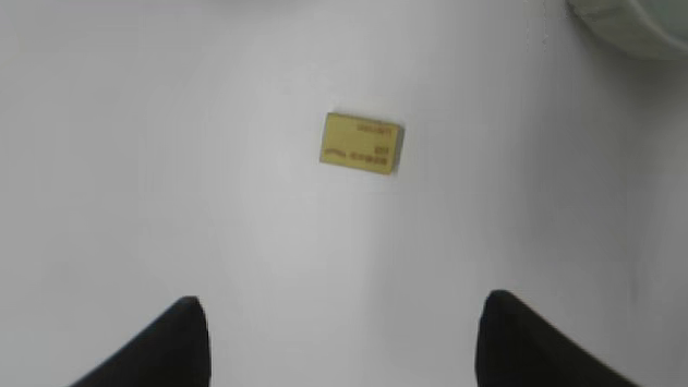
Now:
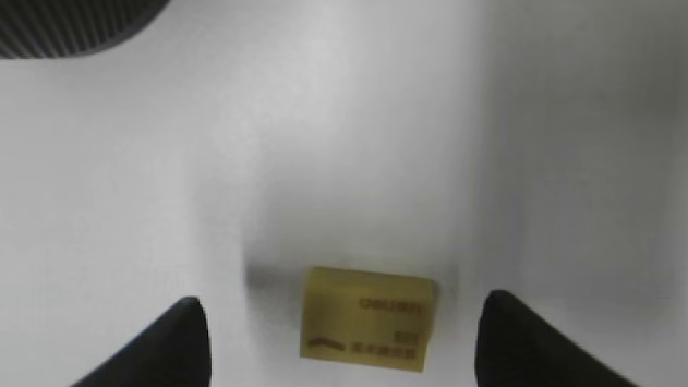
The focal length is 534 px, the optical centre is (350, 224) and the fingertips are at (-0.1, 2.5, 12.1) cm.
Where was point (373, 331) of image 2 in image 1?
[363, 145]
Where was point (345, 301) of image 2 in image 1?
[348, 126]
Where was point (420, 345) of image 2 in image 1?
[390, 155]
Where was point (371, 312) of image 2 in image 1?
[362, 133]
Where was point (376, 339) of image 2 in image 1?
[364, 150]
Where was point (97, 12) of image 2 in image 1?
out of view
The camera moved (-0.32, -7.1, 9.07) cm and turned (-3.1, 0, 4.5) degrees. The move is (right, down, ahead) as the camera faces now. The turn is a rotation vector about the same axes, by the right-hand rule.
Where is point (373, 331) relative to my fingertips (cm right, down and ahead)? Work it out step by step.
Match in image 1: (363, 145)
Lens distortion: small
With the camera's turn undone = (363, 145) rotated by (3.1, 0, -4.5) degrees = (356, 114)
Parallax in y = 114 - 331 = -217 px
Pixels from centre = 114 - 224 = -110 px
Depth = (focal length × move down - pixels from centre × move ahead) / parallax = (534 × (-7.1) - (-110) × 9.07) / (-217) = (-3791.4 - (-997.7)) / (-217) = -2793.7 / (-217) = 12.9 cm
Right of the camera = (x - centre x) × depth / focal length = (373 - 350) × 12.9 / 534 = 0.6 cm
Down from the camera = (y - centre y) × depth / focal length = (331 - 224) × 12.9 / 534 = 2.6 cm
Offset = (right, down, depth) - fingertips = (0.6, 2.6, 12.9) - (-0.1, 2.5, 12.1) = (0.7, 0.1, 0.8) cm
Would the fingertips close on that exact spot? maybe
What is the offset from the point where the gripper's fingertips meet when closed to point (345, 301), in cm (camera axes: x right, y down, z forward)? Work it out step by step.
Match in image 1: (348, 126)
Lens distortion: small
With the camera's turn undone = (348, 126) rotated by (3.1, 0, -4.5) degrees = (339, 96)
Parallax in y = 96 - 301 = -205 px
Pixels from centre = 96 - 224 = -128 px
Depth = (focal length × move down - pixels from centre × move ahead) / parallax = (534 × (-7.1) - (-128) × 9.07) / (-205) = (-3791.4 - (-1160.96)) / (-205) = -2630.44 / (-205) = 12.8 cm
Right of the camera = (x - centre x) × depth / focal length = (345 - 350) × 12.8 / 534 = -0.1 cm
Down from the camera = (y - centre y) × depth / focal length = (301 - 224) × 12.8 / 534 = 1.8 cm
Offset = (right, down, depth) - fingertips = (-0.1, 1.8, 12.8) - (-0.1, 2.5, 12.1) = (0.0, -0.7, 0.7) cm
Would the fingertips close on that exact spot? maybe
